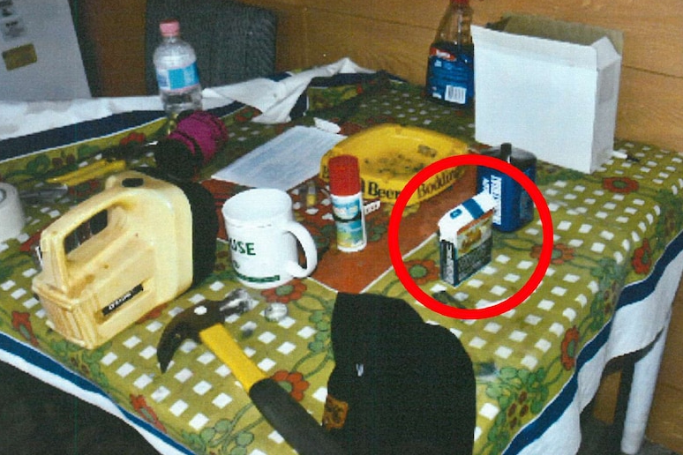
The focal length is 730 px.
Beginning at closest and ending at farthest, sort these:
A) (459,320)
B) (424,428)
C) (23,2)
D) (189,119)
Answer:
(424,428) → (459,320) → (189,119) → (23,2)

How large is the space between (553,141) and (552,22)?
226 mm

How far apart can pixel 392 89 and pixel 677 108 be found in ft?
1.84

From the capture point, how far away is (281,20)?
71.8 inches

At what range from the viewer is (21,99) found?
2.21 meters

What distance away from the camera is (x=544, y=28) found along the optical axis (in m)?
1.25

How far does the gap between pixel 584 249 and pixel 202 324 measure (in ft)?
1.65

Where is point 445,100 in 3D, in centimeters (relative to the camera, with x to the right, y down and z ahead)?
(20, -24, 141)

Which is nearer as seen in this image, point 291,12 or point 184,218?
point 184,218

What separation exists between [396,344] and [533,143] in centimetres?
56

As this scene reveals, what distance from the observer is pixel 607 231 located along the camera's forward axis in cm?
100

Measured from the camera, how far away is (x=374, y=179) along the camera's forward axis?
1093mm

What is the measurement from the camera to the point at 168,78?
4.20ft

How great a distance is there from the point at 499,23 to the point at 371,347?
0.76 metres

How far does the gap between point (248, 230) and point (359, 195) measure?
16 cm

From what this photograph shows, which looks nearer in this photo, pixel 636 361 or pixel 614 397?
pixel 636 361

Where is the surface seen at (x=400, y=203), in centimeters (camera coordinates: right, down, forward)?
(8, -3, 98)

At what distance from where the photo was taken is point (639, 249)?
100cm

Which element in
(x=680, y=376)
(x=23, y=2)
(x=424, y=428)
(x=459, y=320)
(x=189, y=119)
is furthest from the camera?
(x=23, y=2)

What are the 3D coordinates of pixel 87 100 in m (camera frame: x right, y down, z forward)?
(-0.46, -0.23, 1.34)

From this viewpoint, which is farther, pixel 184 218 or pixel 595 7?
pixel 595 7

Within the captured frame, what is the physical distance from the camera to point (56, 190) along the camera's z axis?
1.18m

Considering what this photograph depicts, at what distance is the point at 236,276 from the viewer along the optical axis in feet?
3.13
